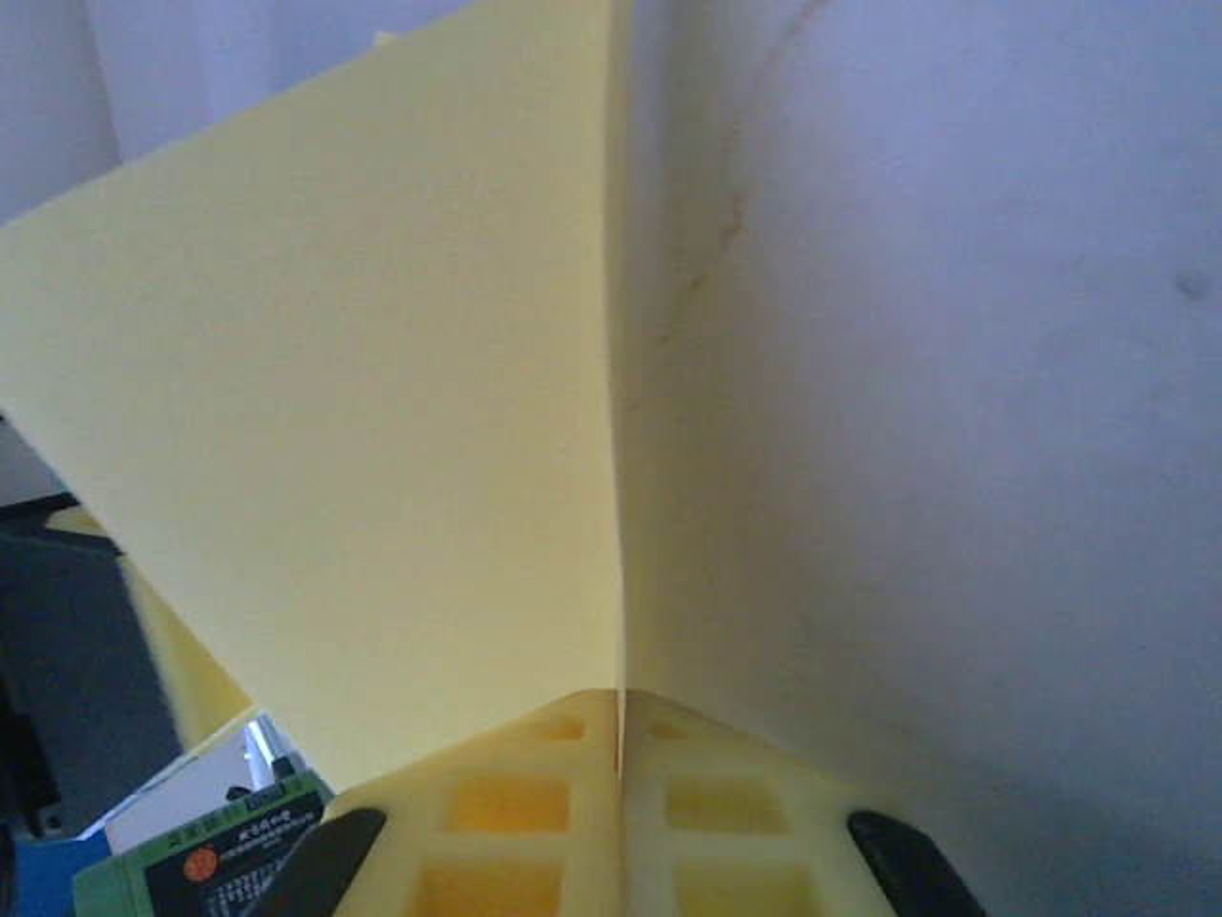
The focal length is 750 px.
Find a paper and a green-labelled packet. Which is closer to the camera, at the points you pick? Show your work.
Paper: pixel (382, 383), depth ≈ 11.0 cm
Green-labelled packet: pixel (191, 860), depth ≈ 32.1 cm
Compare the depths: 11.0 < 32.1
Closer to the camera: paper
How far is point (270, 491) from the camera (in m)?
0.12
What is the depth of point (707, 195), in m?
0.09
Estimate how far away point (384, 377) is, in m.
0.11
